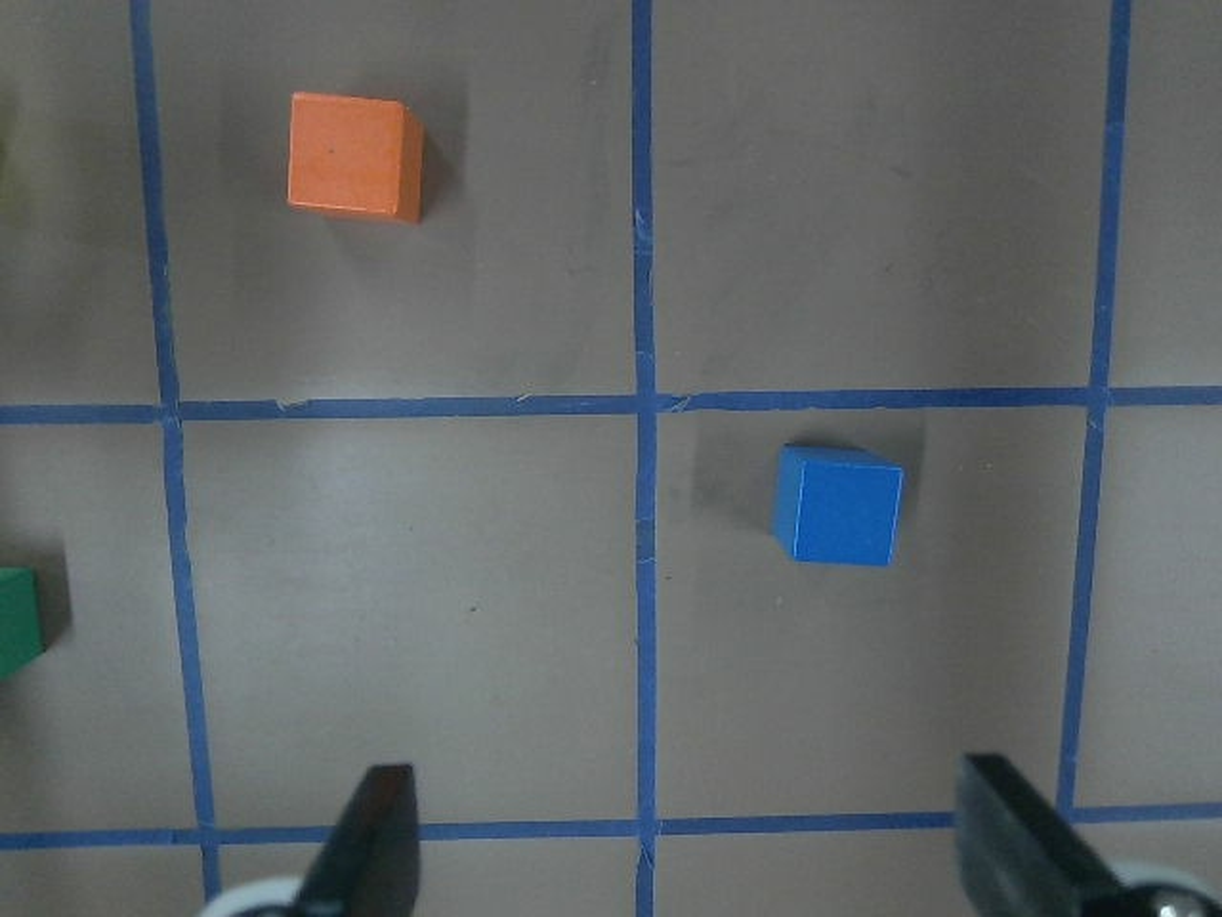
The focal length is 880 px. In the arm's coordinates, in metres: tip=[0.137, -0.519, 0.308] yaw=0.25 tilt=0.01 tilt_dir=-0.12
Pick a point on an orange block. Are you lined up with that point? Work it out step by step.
Orange block: pixel (354, 148)
Where the gripper would land: (633, 511)
Offset right in the picture ≈ -0.124 m
Offset up in the picture ≈ 0.174 m
Picture right, in the arm's axes = (cos(yaw), sin(yaw)) = (cos(0.25), sin(0.25)) = (0.969, 0.247)
Picture up, in the arm's axes = (-sin(yaw), cos(yaw)) = (-0.247, 0.969)
Move = offset right * picture right + offset up * picture up = -0.124 * (0.969, 0.247) + 0.174 * (-0.247, 0.969) = (-0.163, 0.138) m
Target = tip + move = (0.137, -0.519) + (-0.163, 0.138) = (-0.026, -0.381) m
Length of the move = sqrt((-0.163)^2 + 0.138^2) = 0.214 m
Lined up (within 0.02 m)? 0.214 >= 0.02, so no
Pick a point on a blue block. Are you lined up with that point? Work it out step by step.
Blue block: pixel (837, 495)
Where the gripper would land: (633, 511)
Offset right in the picture ≈ 0.096 m
Offset up in the picture ≈ 0.014 m
Picture right, in the arm's axes = (cos(yaw), sin(yaw)) = (cos(0.25), sin(0.25)) = (0.969, 0.247)
Picture up, in the arm's axes = (-sin(yaw), cos(yaw)) = (-0.247, 0.969)
Move = offset right * picture right + offset up * picture up = 0.096 * (0.969, 0.247) + 0.014 * (-0.247, 0.969) = (0.090, 0.037) m
Target = tip + move = (0.137, -0.519) + (0.090, 0.037) = (0.227, -0.482) m
Length of the move = sqrt(0.090^2 + 0.037^2) = 0.097 m
Lined up (within 0.02 m)? 0.097 >= 0.02, so no
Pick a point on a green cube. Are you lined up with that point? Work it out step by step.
Green cube: pixel (20, 600)
Where the gripper would land: (633, 511)
Offset right in the picture ≈ -0.319 m
Offset up in the picture ≈ -0.040 m
Picture right, in the arm's axes = (cos(yaw), sin(yaw)) = (cos(0.25), sin(0.25)) = (0.969, 0.247)
Picture up, in the arm's axes = (-sin(yaw), cos(yaw)) = (-0.247, 0.969)
Move = offset right * picture right + offset up * picture up = -0.319 * (0.969, 0.247) + (-0.040) * (-0.247, 0.969) = (-0.299, -0.118) m
Target = tip + move = (0.137, -0.519) + (-0.299, -0.118) = (-0.162, -0.637) m
Length of the move = sqrt((-0.299)^2 + (-0.118)^2) = 0.321 m
Lined up (within 0.02 m)? 0.321 >= 0.02, so no
